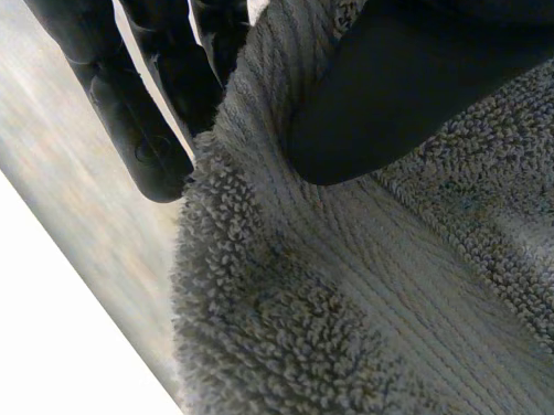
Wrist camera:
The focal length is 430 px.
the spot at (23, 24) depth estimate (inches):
26
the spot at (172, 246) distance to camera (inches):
28
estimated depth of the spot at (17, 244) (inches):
27
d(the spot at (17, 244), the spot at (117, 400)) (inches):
11
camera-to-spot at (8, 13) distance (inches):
26
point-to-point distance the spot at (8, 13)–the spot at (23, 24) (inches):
1
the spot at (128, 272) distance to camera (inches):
28
